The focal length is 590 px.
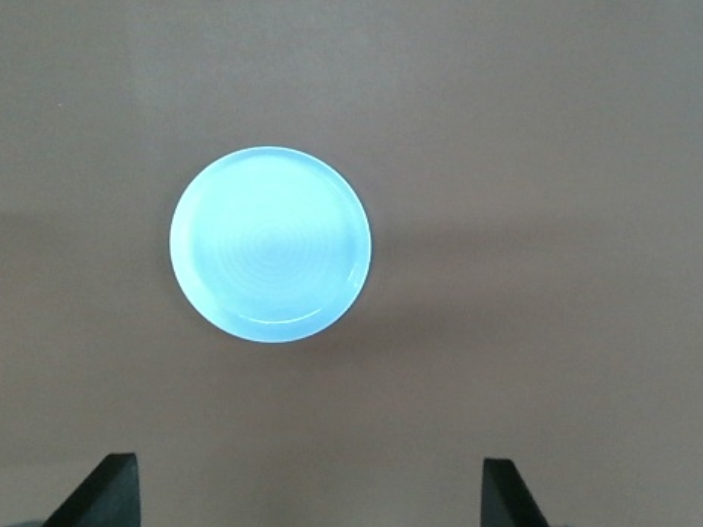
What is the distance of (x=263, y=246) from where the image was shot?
552 millimetres

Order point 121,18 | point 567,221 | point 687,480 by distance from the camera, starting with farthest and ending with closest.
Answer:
point 687,480
point 567,221
point 121,18

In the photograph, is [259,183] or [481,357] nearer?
[259,183]

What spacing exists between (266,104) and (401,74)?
124mm

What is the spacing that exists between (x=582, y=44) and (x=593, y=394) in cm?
34.6

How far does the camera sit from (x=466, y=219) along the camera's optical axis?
55.7 centimetres

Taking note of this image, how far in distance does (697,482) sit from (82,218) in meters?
0.692

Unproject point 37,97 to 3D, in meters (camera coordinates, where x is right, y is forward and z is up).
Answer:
(-0.281, 0.520, 0.149)

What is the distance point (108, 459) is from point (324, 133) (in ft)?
1.395

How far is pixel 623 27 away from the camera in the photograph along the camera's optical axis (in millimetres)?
523

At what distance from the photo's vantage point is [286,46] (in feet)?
1.697

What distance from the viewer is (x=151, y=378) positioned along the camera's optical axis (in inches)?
22.92

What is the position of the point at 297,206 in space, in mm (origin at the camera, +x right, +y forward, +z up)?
(-50, 543, 53)

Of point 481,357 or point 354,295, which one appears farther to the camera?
point 481,357

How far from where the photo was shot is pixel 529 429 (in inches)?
23.93

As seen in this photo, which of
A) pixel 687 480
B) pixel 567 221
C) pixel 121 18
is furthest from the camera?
pixel 687 480

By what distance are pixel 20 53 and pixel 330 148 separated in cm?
28.5

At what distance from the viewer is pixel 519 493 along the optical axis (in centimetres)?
12.7

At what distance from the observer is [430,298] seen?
57.3 centimetres

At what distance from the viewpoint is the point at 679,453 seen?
62.0cm

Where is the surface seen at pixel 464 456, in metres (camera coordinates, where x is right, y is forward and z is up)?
(0.119, 0.612, -0.202)

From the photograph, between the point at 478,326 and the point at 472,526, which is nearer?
the point at 478,326

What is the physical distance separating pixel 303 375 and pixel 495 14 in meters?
0.384
